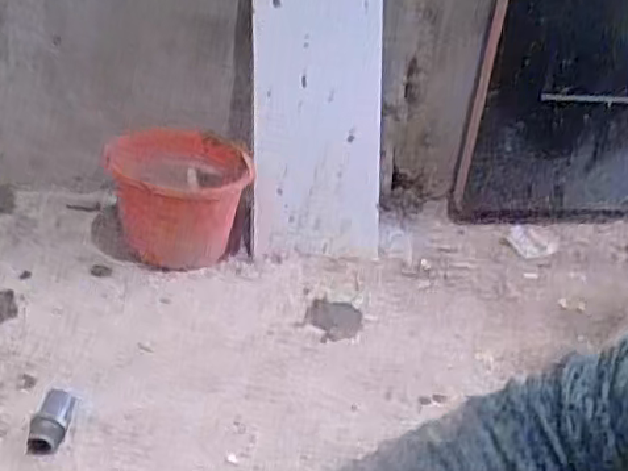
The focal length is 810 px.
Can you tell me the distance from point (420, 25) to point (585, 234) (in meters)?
0.491

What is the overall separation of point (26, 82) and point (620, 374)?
1.162m

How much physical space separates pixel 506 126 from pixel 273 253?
1.492 ft

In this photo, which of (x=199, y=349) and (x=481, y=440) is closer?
(x=481, y=440)

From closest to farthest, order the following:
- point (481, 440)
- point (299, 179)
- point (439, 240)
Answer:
point (481, 440), point (299, 179), point (439, 240)

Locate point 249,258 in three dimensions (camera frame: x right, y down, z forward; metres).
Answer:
(-0.101, 0.036, 1.255)

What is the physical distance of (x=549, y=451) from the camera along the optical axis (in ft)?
1.231

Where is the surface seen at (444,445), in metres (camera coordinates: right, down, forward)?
(0.062, 0.100, 0.387)

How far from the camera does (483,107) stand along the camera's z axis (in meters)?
1.322

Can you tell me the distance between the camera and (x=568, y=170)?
149.8 cm

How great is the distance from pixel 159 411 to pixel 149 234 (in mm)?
346

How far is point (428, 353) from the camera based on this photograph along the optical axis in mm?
1116

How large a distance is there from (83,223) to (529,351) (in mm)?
763

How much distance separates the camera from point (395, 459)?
389 millimetres

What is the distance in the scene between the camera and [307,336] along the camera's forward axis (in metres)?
1.122

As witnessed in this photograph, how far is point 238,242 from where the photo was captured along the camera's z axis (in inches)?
50.34

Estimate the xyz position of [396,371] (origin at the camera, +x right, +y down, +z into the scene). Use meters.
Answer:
(0.108, 0.178, 1.062)

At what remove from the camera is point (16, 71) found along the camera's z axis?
1300mm

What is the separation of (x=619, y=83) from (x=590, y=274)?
34.4cm

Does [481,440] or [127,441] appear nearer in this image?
[481,440]

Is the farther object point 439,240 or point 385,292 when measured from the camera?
point 439,240

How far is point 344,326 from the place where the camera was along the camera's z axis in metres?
1.147

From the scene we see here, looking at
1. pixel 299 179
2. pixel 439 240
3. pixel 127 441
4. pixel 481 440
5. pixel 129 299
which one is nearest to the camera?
pixel 481 440
